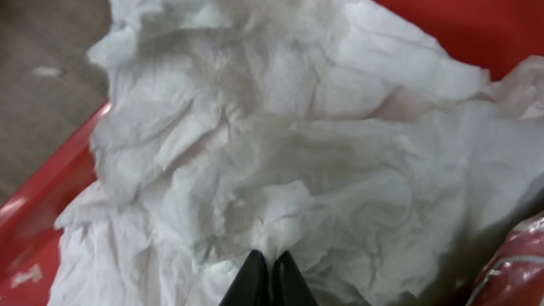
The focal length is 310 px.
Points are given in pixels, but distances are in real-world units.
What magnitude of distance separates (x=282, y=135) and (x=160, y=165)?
43 mm

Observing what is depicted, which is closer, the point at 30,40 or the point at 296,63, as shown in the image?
the point at 30,40

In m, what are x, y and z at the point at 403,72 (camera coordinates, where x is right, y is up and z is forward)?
(0.045, 0.027, 0.104)

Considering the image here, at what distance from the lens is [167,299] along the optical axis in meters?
0.107

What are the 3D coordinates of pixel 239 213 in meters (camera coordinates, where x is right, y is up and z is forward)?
(-0.011, -0.020, 0.102)

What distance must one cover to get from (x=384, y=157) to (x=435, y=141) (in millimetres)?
18

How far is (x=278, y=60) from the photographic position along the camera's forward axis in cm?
10.4

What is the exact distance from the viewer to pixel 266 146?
103 millimetres

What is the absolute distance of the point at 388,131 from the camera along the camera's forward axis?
0.342 feet

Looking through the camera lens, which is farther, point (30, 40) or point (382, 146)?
point (382, 146)

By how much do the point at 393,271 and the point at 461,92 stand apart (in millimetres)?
65

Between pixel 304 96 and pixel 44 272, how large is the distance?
12.1 centimetres

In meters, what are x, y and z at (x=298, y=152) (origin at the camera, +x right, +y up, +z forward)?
(0.009, 0.000, 0.103)

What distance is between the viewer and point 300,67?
10.5 cm

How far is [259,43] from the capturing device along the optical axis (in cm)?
10.4

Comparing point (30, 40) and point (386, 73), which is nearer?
point (30, 40)

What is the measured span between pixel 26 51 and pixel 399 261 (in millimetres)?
129

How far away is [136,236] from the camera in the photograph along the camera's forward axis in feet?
0.364

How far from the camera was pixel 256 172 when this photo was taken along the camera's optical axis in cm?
10.2

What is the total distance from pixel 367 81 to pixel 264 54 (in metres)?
0.036

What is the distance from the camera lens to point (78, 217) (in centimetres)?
11.0
